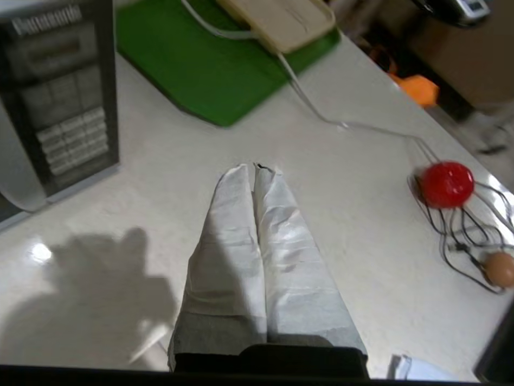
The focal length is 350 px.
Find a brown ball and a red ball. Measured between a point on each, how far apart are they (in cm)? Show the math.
Brown ball: at (500, 269), depth ≈ 53.6 cm
Red ball: at (445, 184), depth ≈ 53.6 cm
Offset in the image plane ≈ 15.8 cm
Depth offset = 53.6 - 53.6 = 0.0 cm
Total distance = sqrt(offset in the image plane^2 + depth offset^2) = sqrt(15.8^2 + 0.0^2) = 15.8 cm
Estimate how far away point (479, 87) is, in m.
1.710
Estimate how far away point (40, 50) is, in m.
0.241
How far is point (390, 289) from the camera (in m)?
0.506
